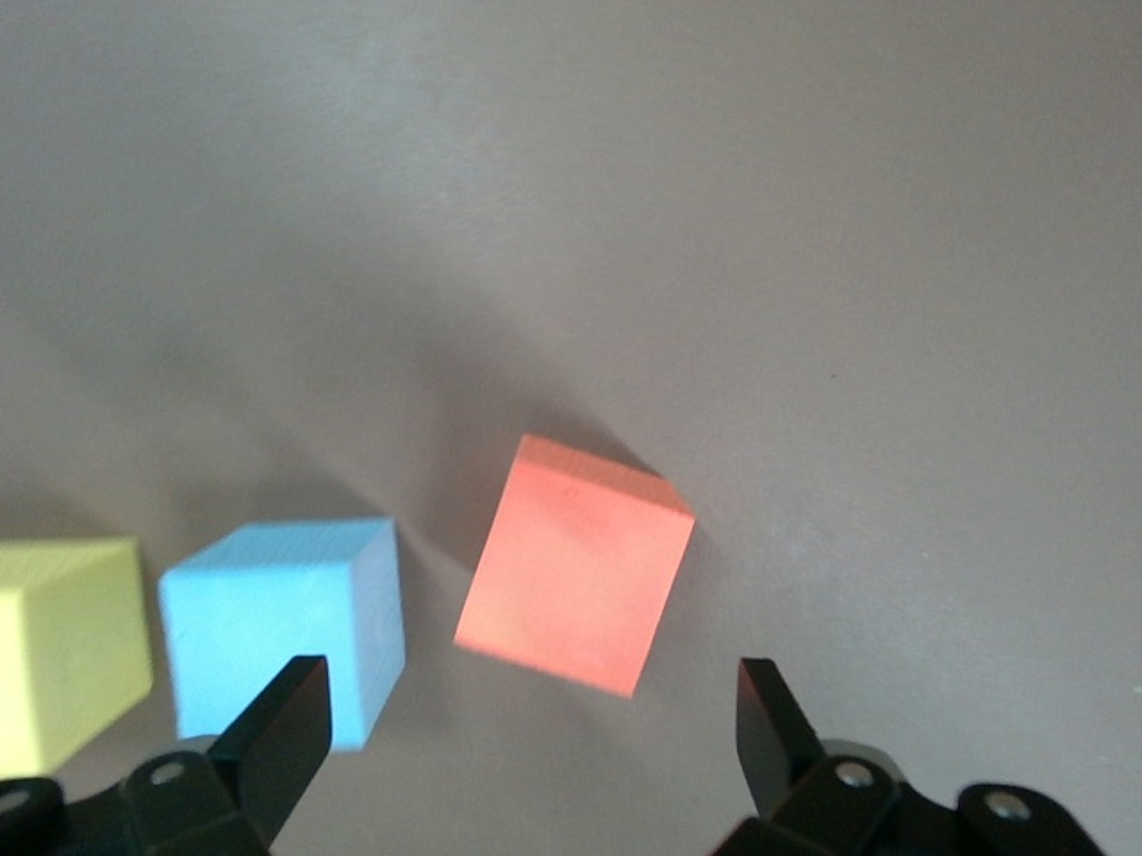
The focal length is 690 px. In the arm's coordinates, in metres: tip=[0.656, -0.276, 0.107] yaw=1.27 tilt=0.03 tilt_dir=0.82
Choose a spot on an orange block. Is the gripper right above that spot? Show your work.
Orange block: pixel (575, 564)
Spot straight below the gripper: (539, 617)
Offset right in the image ~ 0.011 m
Offset up in the image ~ 0.017 m
Image right, in the arm's axes = (cos(yaw), sin(yaw)) = (cos(1.27), sin(1.27)) = (0.296, 0.955)
Image up, in the arm's axes = (-sin(yaw), cos(yaw)) = (-0.955, 0.296)
Move = offset right * image right + offset up * image up = 0.011 * (0.296, 0.955) + 0.017 * (-0.955, 0.296) = (-0.013, 0.016) m
Target = tip + move = (0.656, -0.276) + (-0.013, 0.016) = (0.643, -0.260) m
Length of the move = sqrt((-0.013)**2 + 0.016**2) = 0.021 m
Lined up (within 0.02 m)? 0.021 >= 0.02, so no
